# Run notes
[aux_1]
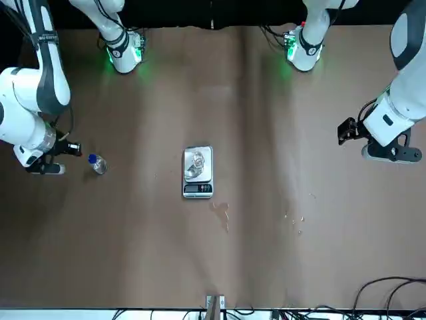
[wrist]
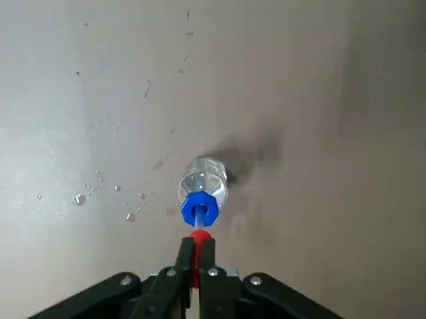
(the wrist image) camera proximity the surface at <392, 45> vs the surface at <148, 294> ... surface at <148, 294>
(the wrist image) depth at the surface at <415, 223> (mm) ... 369
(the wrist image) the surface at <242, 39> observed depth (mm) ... 299
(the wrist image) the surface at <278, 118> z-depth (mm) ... 325
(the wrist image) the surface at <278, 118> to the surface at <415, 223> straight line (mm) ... 257
